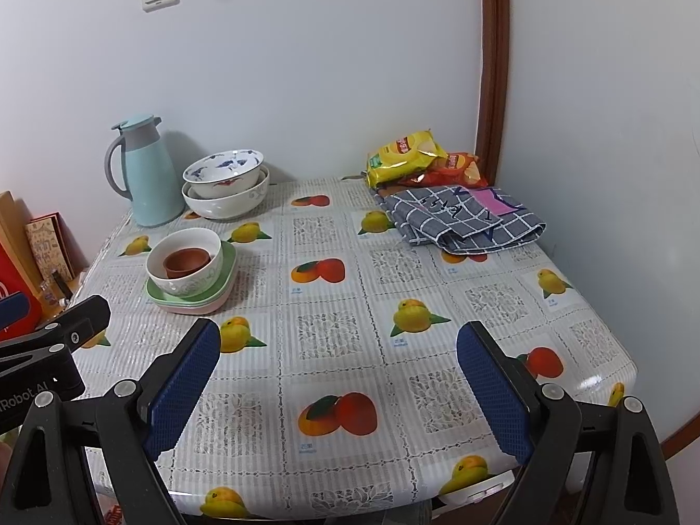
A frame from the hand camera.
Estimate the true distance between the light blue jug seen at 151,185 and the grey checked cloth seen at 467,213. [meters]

0.643 m

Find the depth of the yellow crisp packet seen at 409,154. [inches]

26.2 in

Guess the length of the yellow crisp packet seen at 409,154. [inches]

6.5 in

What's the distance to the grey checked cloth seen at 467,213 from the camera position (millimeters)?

571 mm

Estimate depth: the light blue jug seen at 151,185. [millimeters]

593 mm

